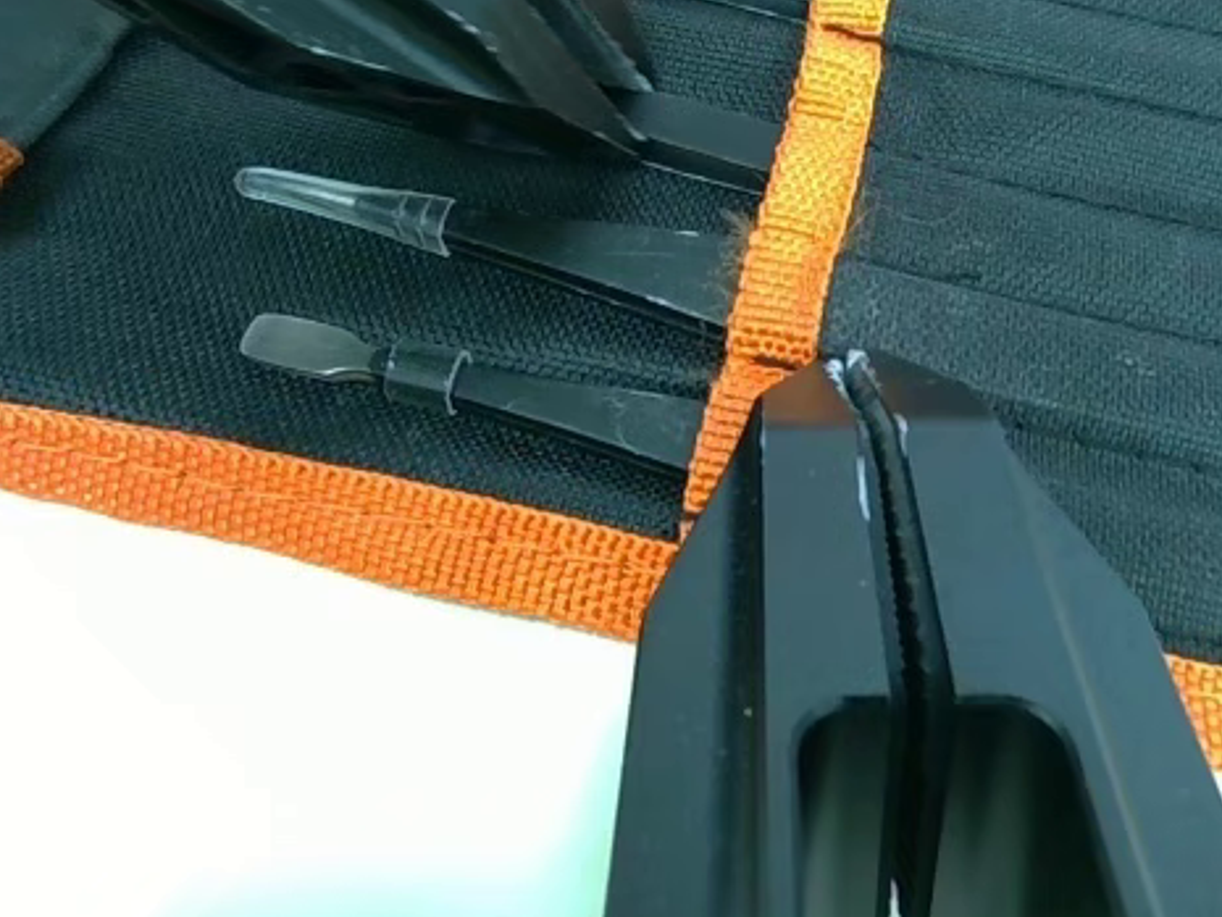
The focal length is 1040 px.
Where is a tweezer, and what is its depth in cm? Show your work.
Position in the image: (647, 429)
Edges: (242, 337), (693, 438)
Size in pixels = sqrt((693 - 242)^2 + (438 - 337)^2) = 462 px
Physical size ≈ 5.0 cm
Depth = focal length * physical size / size in pixels = 1040 * 5.0 / 462 = 11.3 cm
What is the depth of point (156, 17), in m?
0.102
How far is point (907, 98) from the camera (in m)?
0.126
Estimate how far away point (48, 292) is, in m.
0.114
